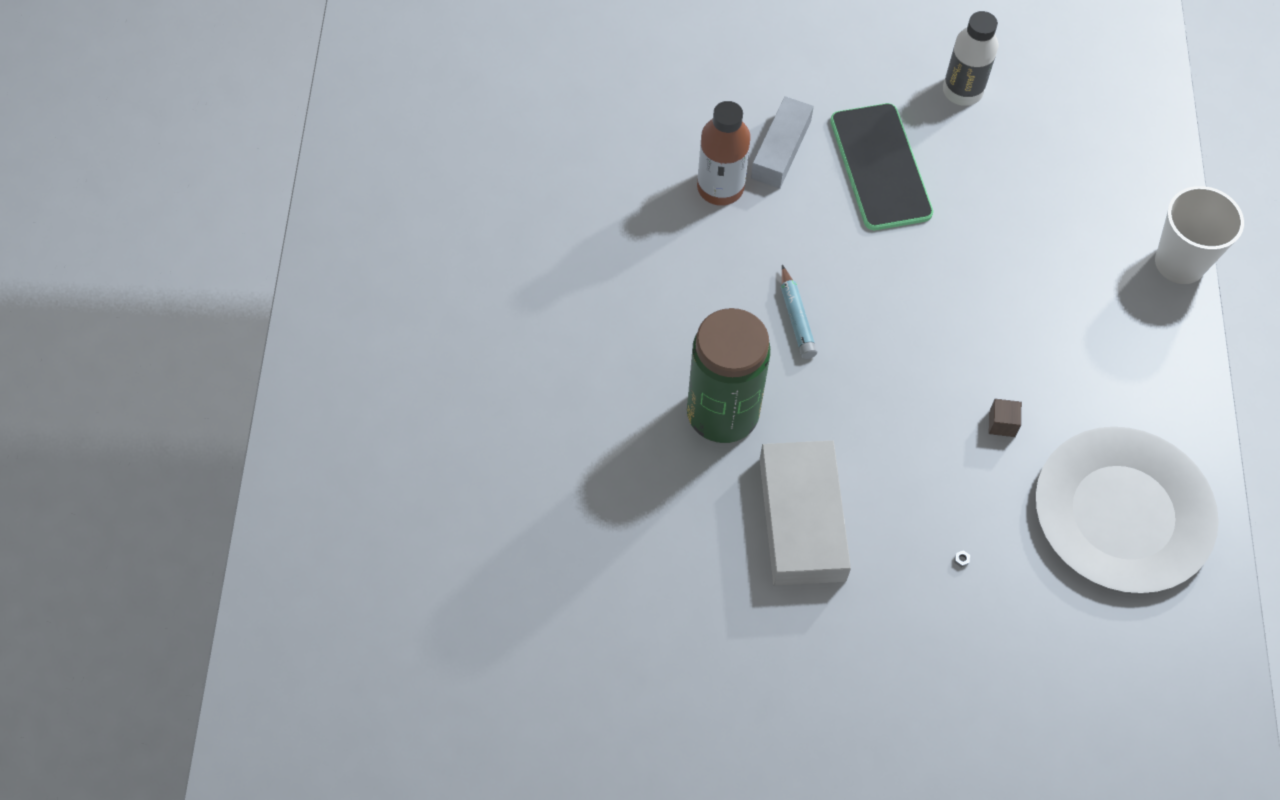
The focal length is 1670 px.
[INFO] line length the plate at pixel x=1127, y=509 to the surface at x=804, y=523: 0.3 m
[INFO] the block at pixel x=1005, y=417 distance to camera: 1.6 m
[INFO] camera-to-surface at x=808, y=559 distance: 1.5 m
